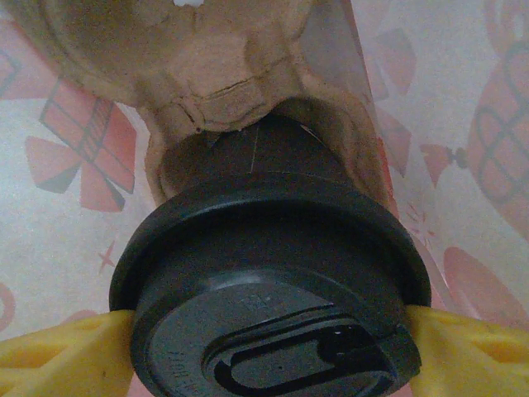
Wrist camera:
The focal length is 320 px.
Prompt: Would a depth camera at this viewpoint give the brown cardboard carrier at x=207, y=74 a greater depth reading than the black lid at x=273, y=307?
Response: Yes

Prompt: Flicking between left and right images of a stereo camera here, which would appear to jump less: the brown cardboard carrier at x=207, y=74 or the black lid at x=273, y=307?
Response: The brown cardboard carrier

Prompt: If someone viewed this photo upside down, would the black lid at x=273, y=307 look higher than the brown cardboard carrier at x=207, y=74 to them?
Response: Yes

